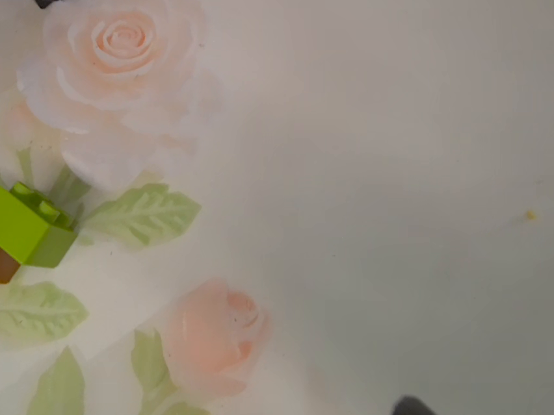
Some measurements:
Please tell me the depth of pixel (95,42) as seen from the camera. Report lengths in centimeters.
22.4cm
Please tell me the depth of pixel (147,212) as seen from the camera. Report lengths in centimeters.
21.0cm
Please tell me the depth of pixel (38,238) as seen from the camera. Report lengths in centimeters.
17.2cm
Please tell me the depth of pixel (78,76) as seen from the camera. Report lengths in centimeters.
21.9cm
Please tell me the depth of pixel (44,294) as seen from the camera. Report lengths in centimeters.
19.9cm
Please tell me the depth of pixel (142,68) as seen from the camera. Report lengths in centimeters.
22.3cm
